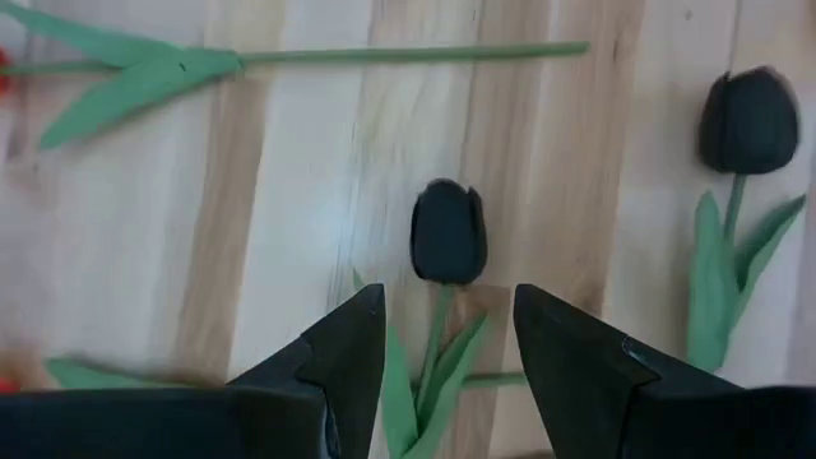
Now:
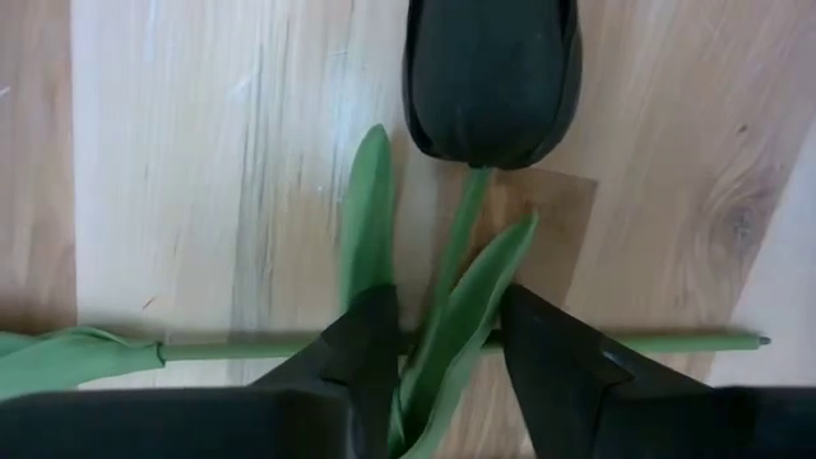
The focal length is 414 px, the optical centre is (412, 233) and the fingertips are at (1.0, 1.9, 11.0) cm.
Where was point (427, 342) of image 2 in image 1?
[425, 385]
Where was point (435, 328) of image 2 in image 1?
[429, 374]
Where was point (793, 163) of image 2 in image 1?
[606, 275]
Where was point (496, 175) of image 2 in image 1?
[458, 291]
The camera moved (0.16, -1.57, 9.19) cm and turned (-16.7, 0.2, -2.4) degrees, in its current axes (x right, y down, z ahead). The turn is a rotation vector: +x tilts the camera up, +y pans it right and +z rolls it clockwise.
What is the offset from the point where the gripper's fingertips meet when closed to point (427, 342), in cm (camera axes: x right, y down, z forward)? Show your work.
Same point in image 1: (425, 385)
Lens distortion: small
Without the rotation = (425, 385) rotated by (16.7, -0.2, 2.4) degrees = (419, 258)
Disparity in y = 258 - 342 = -84 px
Pixels from centre = 258 - 233 = 25 px
Depth = (focal length · move down - pixels from centre · move ahead) / disparity = (414 · (-1.57) - 25 · 9.19) / (-84) = (-649.98 - 229.75) / (-84) = -879.73 / (-84) = 10.5 cm
Right of the camera = (x - centre x) · depth / focal length = (427 - 412) · 10.5 / 414 = 0.4 cm
Down from the camera = (y - centre y) · depth / focal length = (342 - 233) · 10.5 / 414 = 2.8 cm
Offset = (right, down, depth) - fingertips = (0.4, 2.8, 10.5) - (1.0, 1.9, 11.0) = (-0.6, 0.9, -0.5) cm
Between the fingers? yes
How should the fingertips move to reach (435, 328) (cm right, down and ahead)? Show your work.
Same point in image 1: (429, 374)
Lens distortion: small
Without the rotation = (429, 374) rotated by (16.7, -0.2, 2.4) degrees = (424, 249)
Disparity in y = 249 - 328 = -79 px
Pixels from centre = 249 - 233 = 16 px
Depth = (focal length · move down - pixels from centre · move ahead) / disparity = (414 · (-1.57) - 16 · 9.19) / (-79) = (-649.98 - 147.04) / (-79) = -797.02 / (-79) = 10.1 cm
Right of the camera = (x - centre x) · depth / focal length = (435 - 412) · 10.1 / 414 = 0.6 cm
Down from the camera = (y - centre y) · depth / focal length = (328 - 233) · 10.1 / 414 = 2.3 cm
Offset = (right, down, depth) - fingertips = (0.6, 2.3, 10.1) - (1.0, 1.9, 11.0) = (-0.4, 0.4, -0.9) cm
Between the fingers? yes
